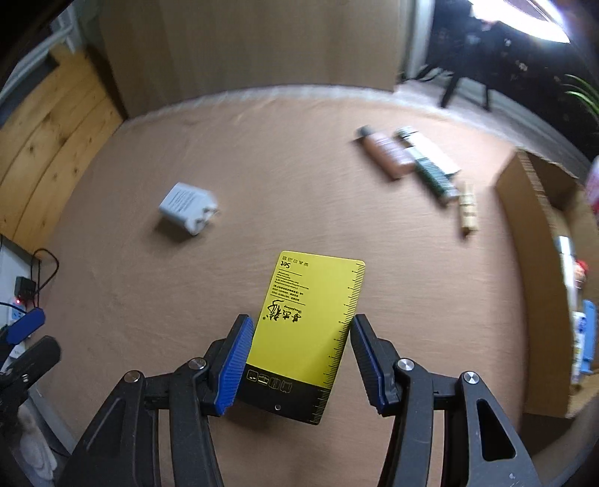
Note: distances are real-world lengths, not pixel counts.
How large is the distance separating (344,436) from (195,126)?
0.388 metres

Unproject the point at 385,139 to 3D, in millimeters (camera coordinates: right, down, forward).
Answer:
(84, -118, 196)

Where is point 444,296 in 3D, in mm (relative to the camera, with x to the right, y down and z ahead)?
(111, 28, 151)

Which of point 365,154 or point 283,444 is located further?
point 365,154

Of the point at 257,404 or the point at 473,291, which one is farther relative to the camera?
the point at 473,291

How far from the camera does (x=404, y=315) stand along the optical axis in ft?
0.493

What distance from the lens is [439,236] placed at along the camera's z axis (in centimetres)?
17.0

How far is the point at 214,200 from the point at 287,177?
0.071 metres

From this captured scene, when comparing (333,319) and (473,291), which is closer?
(333,319)

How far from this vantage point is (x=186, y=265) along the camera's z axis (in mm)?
182

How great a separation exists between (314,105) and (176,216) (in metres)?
0.222

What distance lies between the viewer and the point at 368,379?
3.09 inches

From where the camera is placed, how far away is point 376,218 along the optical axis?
18.1 cm

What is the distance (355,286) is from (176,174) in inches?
9.22

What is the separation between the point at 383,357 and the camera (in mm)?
78

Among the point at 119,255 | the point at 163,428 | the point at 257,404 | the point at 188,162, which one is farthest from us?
the point at 188,162

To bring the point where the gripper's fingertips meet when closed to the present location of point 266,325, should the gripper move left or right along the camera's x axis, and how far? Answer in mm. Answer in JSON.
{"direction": "left", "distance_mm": 19}

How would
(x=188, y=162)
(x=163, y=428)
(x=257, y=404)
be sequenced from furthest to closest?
(x=188, y=162)
(x=163, y=428)
(x=257, y=404)

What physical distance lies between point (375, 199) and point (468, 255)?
98 millimetres

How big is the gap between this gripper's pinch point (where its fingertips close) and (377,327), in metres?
0.057

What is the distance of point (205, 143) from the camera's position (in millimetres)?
245

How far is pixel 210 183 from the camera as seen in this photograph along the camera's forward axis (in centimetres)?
21.5

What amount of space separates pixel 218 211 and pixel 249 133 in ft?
0.374

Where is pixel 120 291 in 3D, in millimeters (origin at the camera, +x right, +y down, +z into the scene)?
(-182, 32, 179)

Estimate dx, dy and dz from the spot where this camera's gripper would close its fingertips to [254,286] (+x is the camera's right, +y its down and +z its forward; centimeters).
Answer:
(-3.5, -1.7, 4.0)

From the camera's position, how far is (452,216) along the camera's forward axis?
17.6cm

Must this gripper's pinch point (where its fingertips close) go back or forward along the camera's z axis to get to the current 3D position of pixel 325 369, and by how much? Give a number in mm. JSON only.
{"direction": "back", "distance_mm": 20}
